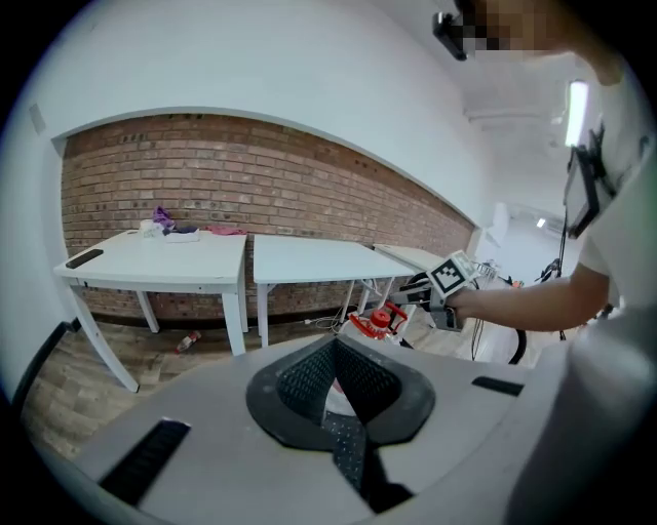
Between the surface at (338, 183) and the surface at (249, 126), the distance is 66.8cm.
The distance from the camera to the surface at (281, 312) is 119.9cm.
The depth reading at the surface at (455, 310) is 26.6cm.
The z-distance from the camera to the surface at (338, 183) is 102.5cm.
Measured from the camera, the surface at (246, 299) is 102.0cm away.
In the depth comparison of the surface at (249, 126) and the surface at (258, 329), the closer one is the surface at (249, 126).
